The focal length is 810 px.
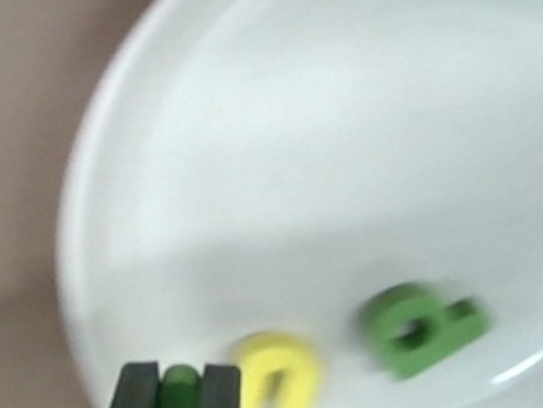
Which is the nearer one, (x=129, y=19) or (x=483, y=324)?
(x=129, y=19)

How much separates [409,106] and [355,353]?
0.074m

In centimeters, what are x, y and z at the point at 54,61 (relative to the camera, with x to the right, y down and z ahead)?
(-5.5, -3.7, 20.0)

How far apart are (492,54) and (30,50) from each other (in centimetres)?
12.0

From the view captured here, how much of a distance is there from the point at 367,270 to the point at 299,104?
0.052 meters

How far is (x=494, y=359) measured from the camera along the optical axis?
0.801 feet

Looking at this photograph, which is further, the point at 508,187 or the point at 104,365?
the point at 508,187

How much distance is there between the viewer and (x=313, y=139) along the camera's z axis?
212 mm

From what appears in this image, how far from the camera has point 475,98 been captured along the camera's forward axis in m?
0.214

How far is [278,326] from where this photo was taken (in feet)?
0.756

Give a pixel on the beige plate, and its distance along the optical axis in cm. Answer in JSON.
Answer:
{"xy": [502, 38], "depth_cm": 20.9}

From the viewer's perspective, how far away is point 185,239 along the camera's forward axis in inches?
8.50

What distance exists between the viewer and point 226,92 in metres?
0.203

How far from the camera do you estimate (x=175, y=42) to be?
0.187 m

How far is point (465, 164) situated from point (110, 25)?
0.334ft

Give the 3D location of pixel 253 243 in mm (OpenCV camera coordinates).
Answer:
(-5, 10, 221)

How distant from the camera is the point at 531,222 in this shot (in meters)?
0.230

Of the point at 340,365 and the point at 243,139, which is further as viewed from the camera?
the point at 340,365
